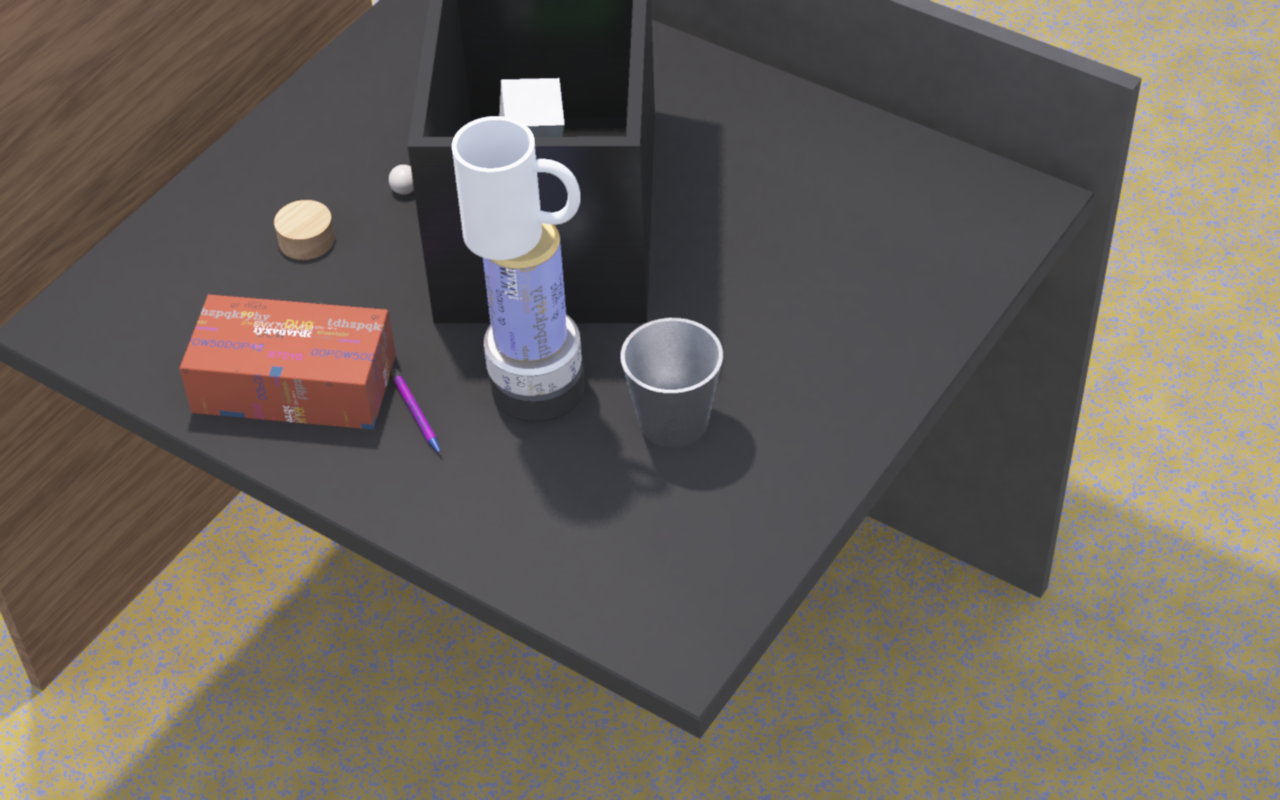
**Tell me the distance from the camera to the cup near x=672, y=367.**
193cm.

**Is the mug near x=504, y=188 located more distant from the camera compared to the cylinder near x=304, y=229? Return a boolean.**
False

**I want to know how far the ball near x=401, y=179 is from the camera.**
212cm.

